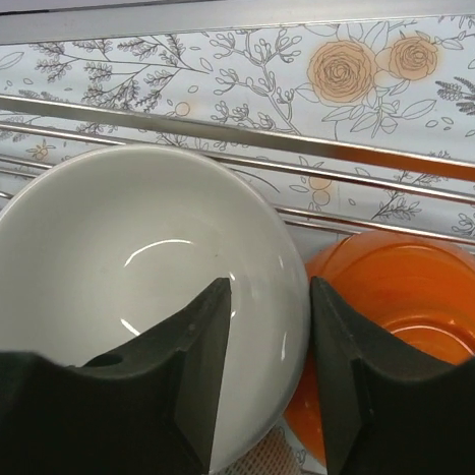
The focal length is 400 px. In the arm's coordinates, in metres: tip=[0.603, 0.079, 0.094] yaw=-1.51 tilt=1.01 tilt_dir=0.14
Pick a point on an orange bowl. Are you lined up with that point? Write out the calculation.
Orange bowl: pixel (420, 287)
Spot straight below the gripper: (269, 286)
Gap right in the image ≈ 0.054 m
Gap up in the image ≈ 0.000 m
Image right, in the arm's axes = (cos(yaw), sin(yaw)) = (cos(-1.51), sin(-1.51)) = (0.061, -0.998)
Image up, in the arm's axes = (-sin(yaw), cos(yaw)) = (0.998, 0.061)
Move = gap right · image right + gap up · image up = 0.054 · (0.061, -0.998) + 0.000 · (0.998, 0.061) = (0.003, -0.054) m
New position = tip + move = (0.603, 0.079) + (0.003, -0.054) = (0.606, 0.025) m
Length of the move = √(0.003² + (-0.054)²) = 0.054 m
Lined up (within 0.02 m)? 0.054 ≥ 0.02, so no
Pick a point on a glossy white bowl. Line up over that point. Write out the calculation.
Glossy white bowl: pixel (108, 243)
Spot straight below the gripper: (269, 286)
Gap right in the image ≈ -0.063 m
Gap up in the image ≈ 0.016 m
Image right, in the arm's axes = (cos(yaw), sin(yaw)) = (cos(-1.51), sin(-1.51)) = (0.061, -0.998)
Image up, in the arm's axes = (-sin(yaw), cos(yaw)) = (0.998, 0.061)
Move = gap right · image right + gap up · image up = -0.063 · (0.061, -0.998) + 0.016 · (0.998, 0.061) = (0.012, 0.064) m
New position = tip + move = (0.603, 0.079) + (0.012, 0.064) = (0.615, 0.143) m
Length of the move = √(0.012² + 0.064²) = 0.065 m
Lined up before moving (within 0.02 m)? 0.065 ≥ 0.02, so no
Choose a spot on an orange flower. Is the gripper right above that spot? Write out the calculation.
Orange flower: pixel (341, 72)
Spot straight below the gripper: (269, 286)
Gap right in the image ≈ 0.031 m
Gap up in the image ≈ 0.123 m
Image right, in the arm's axes = (cos(yaw), sin(yaw)) = (cos(-1.51), sin(-1.51)) = (0.061, -0.998)
Image up, in the arm's axes = (-sin(yaw), cos(yaw)) = (0.998, 0.061)
Move = gap right · image right + gap up · image up = 0.031 · (0.061, -0.998) + 0.123 · (0.998, 0.061) = (0.125, -0.023) m
New position = tip + move = (0.603, 0.079) + (0.125, -0.023) = (0.728, 0.056) m
Length of the move = √(0.125² + (-0.023)²) = 0.127 m
Lined up (within 0.02 m)? 0.127 ≥ 0.02, so no
